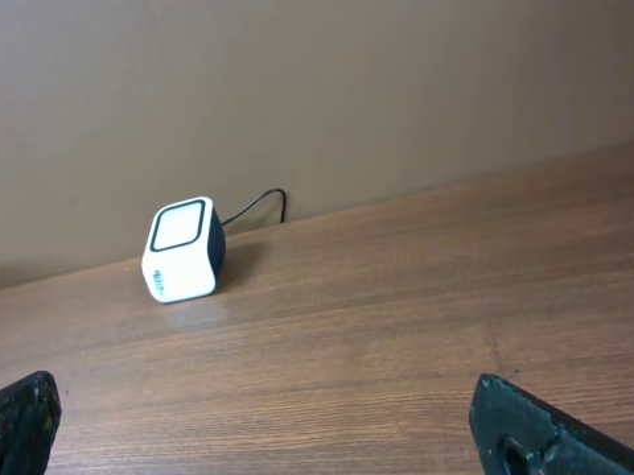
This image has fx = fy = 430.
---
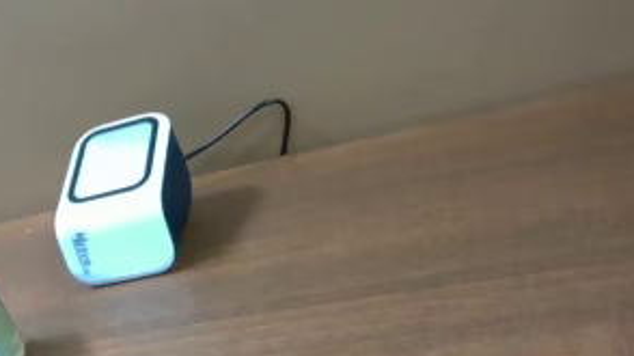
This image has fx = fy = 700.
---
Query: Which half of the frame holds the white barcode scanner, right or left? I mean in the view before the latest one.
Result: Left.
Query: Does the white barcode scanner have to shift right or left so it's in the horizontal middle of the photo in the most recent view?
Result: Right.
